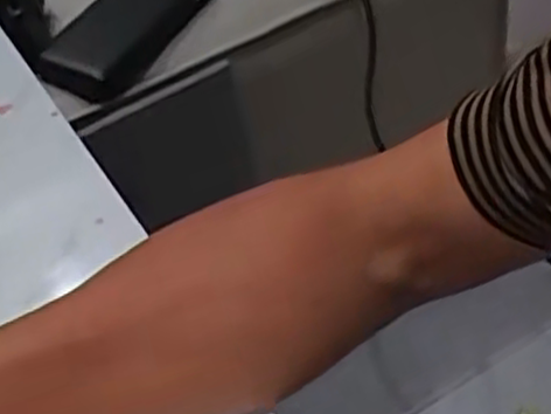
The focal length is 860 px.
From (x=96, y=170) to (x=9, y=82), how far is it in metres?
0.105

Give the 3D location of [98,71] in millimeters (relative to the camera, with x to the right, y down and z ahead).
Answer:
(-137, -105, 685)

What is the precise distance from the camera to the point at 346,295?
1.256ft

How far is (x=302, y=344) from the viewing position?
38.1cm

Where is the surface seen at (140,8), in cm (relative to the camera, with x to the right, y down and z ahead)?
(-11.0, -16.2, 72.2)

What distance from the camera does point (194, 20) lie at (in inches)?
28.68

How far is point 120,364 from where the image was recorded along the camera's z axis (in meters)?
0.356

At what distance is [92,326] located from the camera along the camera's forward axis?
359mm

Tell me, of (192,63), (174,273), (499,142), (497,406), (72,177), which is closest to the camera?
(499,142)

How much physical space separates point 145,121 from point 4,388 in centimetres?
35.7

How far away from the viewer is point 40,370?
34.5 centimetres

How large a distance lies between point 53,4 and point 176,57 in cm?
12.7

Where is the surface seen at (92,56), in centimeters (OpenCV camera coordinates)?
(-14.2, -11.7, 68.9)

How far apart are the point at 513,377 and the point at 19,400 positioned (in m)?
0.847

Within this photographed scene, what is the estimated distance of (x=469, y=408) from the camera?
1.061 metres

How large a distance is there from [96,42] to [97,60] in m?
0.019

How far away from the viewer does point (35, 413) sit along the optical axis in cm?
34.5

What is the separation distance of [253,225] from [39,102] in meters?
0.247

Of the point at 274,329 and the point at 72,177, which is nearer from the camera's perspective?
the point at 274,329

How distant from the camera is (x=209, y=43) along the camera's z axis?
0.719 metres

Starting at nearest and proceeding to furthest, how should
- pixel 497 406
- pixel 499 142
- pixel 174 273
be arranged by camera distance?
pixel 499 142 → pixel 174 273 → pixel 497 406

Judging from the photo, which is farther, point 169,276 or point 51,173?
point 51,173

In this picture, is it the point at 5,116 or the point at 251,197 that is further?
the point at 5,116
